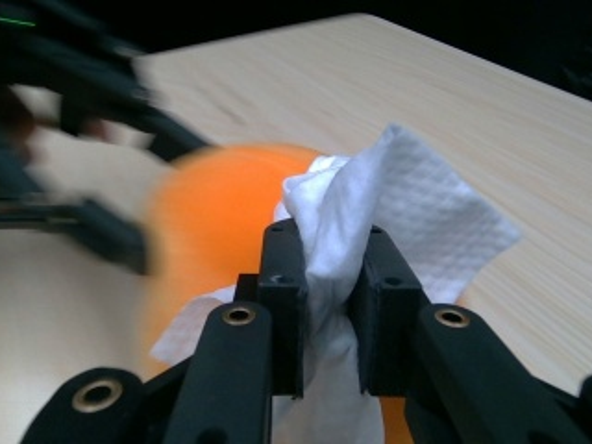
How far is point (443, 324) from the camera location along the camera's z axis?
66 mm

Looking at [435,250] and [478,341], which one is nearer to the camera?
[478,341]

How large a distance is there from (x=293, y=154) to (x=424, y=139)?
253 mm

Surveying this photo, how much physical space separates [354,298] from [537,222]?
0.257 metres

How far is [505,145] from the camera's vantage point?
362 mm

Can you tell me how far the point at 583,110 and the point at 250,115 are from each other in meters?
0.341

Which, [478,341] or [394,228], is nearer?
[478,341]

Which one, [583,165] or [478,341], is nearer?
[478,341]

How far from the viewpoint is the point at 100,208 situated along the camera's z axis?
0.137m

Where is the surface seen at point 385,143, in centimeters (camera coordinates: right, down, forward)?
(2.0, -1.7, 8.9)

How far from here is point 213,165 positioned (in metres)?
0.143

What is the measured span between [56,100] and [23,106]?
1.6cm

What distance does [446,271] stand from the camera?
4.47 inches

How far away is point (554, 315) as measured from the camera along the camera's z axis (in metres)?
0.230

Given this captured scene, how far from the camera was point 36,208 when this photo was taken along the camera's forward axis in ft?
0.420

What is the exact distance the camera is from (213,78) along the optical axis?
0.438 meters

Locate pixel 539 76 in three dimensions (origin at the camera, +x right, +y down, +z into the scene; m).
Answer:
(0.875, -0.523, 1.471)

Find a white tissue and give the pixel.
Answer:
[370,222]
